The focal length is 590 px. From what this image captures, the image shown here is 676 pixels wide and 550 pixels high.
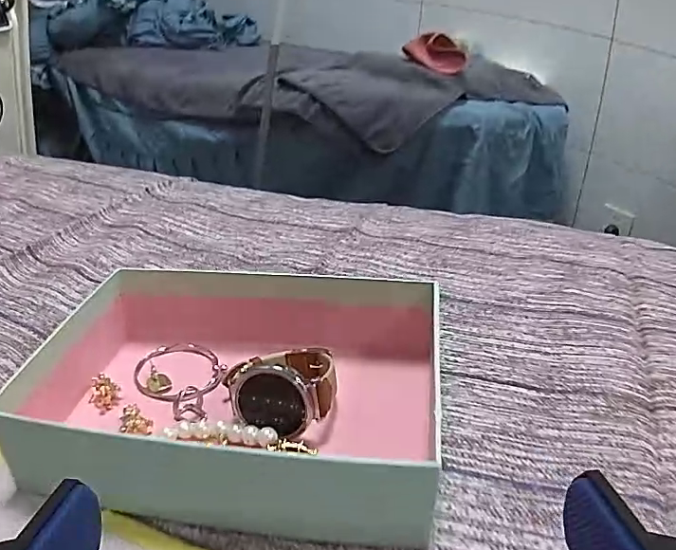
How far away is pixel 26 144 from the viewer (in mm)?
1451

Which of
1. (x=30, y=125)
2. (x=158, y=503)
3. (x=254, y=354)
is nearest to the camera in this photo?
(x=158, y=503)

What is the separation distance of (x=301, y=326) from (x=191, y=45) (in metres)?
1.652

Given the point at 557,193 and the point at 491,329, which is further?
the point at 557,193

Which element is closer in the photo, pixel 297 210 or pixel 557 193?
pixel 297 210

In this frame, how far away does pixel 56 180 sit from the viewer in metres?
0.606

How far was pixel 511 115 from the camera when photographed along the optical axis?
102.4 centimetres

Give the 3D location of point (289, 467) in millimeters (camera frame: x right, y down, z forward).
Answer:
(-17, 69, 201)

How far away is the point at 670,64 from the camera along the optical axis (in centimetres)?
112.5

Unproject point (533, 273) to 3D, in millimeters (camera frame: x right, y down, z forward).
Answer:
(149, -2, 428)

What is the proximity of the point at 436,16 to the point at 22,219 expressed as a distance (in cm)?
138.1

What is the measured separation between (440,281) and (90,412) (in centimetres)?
25.8

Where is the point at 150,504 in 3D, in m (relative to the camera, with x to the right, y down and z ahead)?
(-0.080, 0.096, 0.223)

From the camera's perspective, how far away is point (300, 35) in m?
1.947

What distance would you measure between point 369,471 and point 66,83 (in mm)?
1863

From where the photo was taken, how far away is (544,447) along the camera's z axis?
0.874ft

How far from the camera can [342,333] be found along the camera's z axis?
1.119 ft

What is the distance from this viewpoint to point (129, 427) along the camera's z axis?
0.277m

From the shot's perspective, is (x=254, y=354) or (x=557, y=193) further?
(x=557, y=193)

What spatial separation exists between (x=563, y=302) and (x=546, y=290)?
20mm

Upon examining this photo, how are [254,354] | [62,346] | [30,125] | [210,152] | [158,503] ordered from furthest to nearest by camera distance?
1. [30,125]
2. [210,152]
3. [254,354]
4. [62,346]
5. [158,503]

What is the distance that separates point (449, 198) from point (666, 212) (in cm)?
64.7

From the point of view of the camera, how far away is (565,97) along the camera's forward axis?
1350mm
